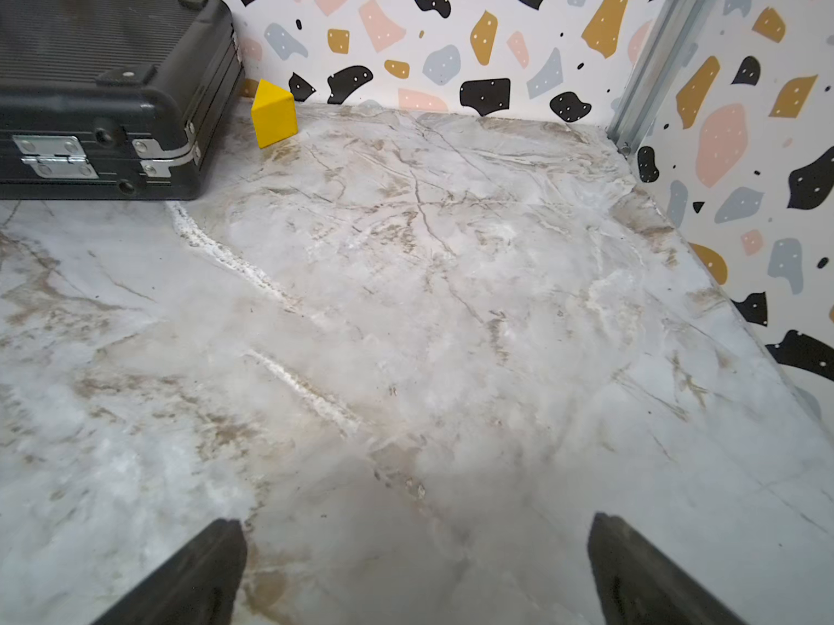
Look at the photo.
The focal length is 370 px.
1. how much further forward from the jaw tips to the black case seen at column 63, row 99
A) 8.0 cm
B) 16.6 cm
B
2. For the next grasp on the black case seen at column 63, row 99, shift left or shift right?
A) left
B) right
A
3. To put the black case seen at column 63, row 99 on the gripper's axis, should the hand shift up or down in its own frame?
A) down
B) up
B
